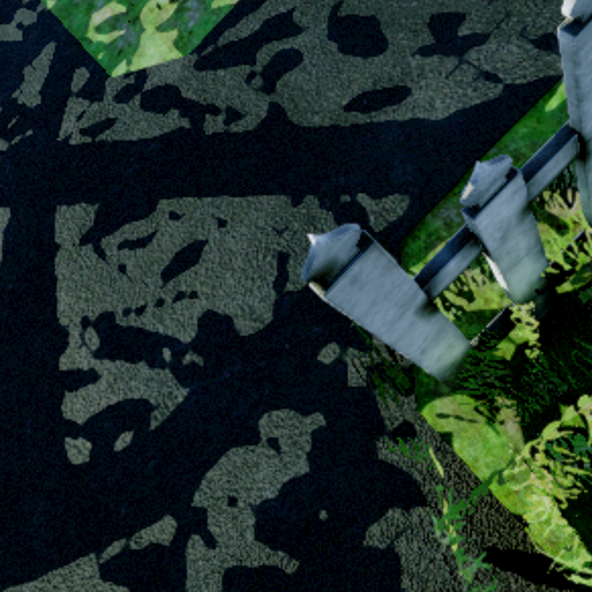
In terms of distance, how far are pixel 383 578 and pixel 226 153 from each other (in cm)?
140

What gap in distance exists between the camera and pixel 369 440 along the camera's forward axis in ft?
6.27

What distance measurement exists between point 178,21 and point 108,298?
1253 millimetres

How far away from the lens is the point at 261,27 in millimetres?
2447

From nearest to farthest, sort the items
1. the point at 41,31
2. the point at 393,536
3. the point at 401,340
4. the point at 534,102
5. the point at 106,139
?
the point at 401,340
the point at 393,536
the point at 534,102
the point at 106,139
the point at 41,31

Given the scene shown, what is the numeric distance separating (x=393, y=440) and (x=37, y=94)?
2.26 meters

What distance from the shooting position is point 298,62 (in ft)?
7.66

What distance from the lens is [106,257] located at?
2459mm

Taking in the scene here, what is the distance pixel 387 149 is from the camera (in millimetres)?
2110

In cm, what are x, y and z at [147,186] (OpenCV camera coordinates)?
(-59, -44, 247)

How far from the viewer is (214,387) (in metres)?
2.15

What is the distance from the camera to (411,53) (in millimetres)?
2158

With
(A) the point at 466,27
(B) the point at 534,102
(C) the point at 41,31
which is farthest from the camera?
(C) the point at 41,31

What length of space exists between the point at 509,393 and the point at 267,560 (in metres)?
0.86

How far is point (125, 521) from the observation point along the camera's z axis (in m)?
2.16

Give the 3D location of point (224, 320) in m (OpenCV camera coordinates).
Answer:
(-0.24, 0.06, 2.19)

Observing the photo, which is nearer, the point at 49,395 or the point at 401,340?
the point at 401,340

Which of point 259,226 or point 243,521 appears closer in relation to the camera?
point 243,521

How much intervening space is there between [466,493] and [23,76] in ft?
8.77

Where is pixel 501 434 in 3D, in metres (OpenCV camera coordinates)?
(0.50, 0.32, 1.79)

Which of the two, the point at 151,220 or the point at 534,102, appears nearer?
the point at 534,102

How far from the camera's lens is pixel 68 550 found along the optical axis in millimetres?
2214

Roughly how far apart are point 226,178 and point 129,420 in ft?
2.94
